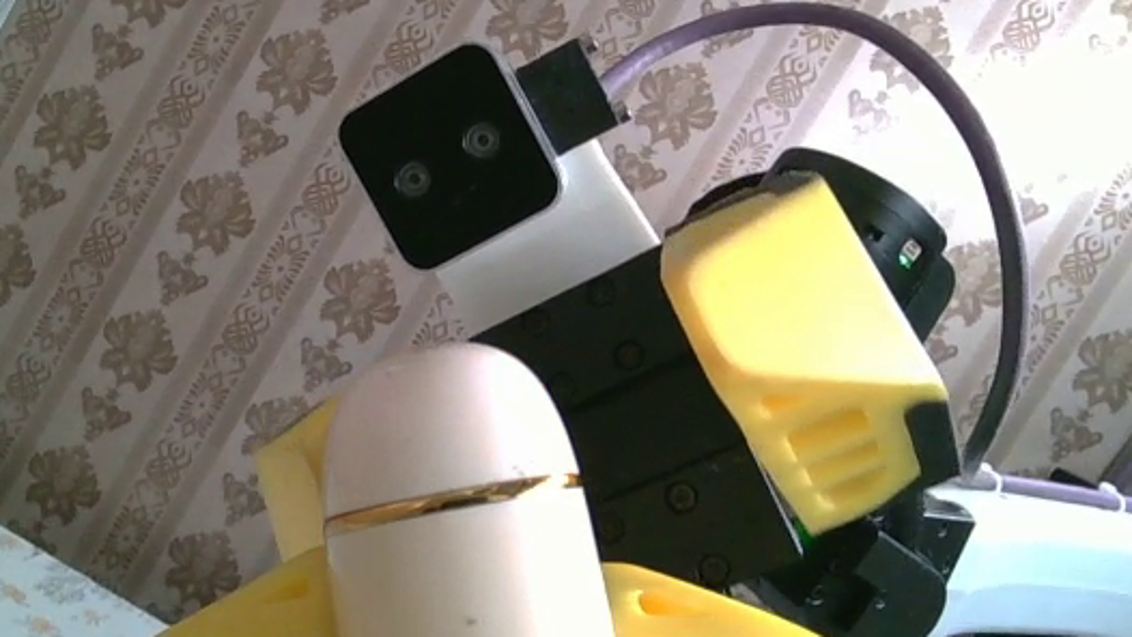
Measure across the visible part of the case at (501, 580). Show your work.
Actual size ≈ 2.1 cm
Endpoints: (334, 614), (598, 561)
Size in pixels = √((598 − 334)² + (614 − 561)²) = 269 px
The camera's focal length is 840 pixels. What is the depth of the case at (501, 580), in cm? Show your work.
Distance from the camera = focal length × actual size ÷ size in pixels = 840 × 2.1 ÷ 269 = 6.6 cm
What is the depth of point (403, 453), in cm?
6.6
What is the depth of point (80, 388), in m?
0.712
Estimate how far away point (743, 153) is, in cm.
68.3
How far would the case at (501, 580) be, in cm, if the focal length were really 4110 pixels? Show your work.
Distance from the camera = focal length × actual size ÷ size in pixels = 4110 × 2.1 ÷ 269 = 32.1 cm
